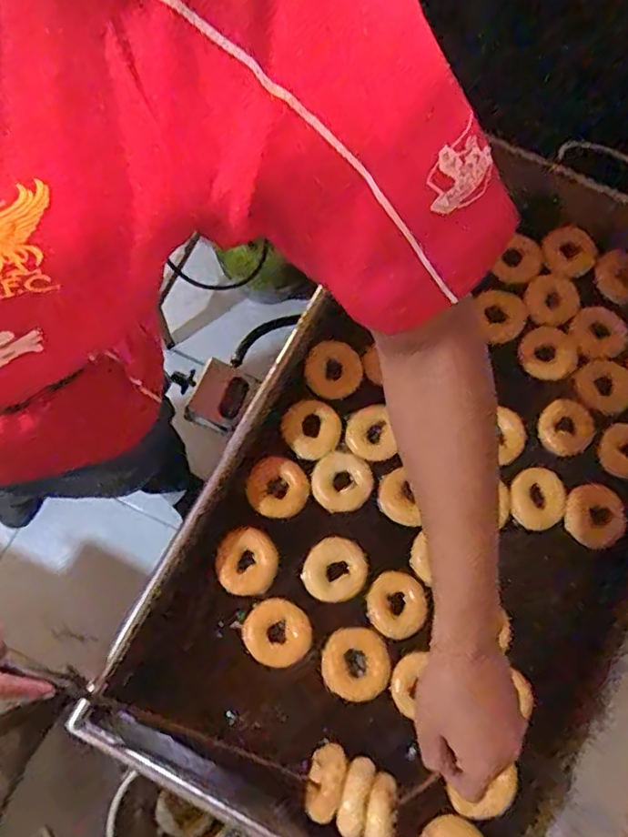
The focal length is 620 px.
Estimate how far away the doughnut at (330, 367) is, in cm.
79.1
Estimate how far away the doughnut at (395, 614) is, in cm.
72.4
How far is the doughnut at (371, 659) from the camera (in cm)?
70.4
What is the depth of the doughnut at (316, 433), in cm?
76.8
